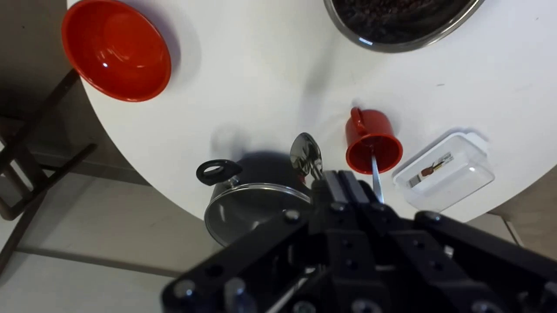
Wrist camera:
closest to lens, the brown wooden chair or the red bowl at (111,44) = red bowl
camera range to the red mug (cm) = 51
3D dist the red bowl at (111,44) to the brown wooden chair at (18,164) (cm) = 98
